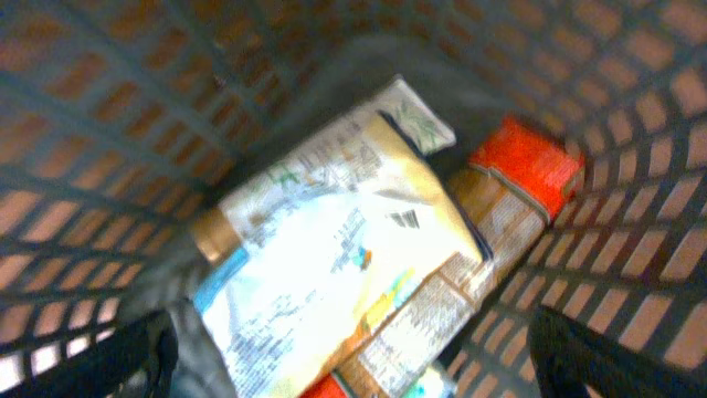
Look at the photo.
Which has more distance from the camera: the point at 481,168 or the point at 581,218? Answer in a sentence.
Out of the point at 581,218 and the point at 481,168, the one further from the camera is the point at 481,168.

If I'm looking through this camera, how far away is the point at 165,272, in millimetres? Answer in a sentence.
The point at 165,272 lies at roughly 302 millimeters from the camera.

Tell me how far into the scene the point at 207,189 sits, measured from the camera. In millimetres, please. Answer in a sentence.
The image puts the point at 207,189 at a depth of 318 millimeters.

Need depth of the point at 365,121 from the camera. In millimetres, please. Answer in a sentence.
The distance from the camera to the point at 365,121 is 298 millimeters.

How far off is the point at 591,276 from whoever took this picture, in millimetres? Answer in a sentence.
The estimated depth of the point at 591,276 from the camera is 209 millimeters.

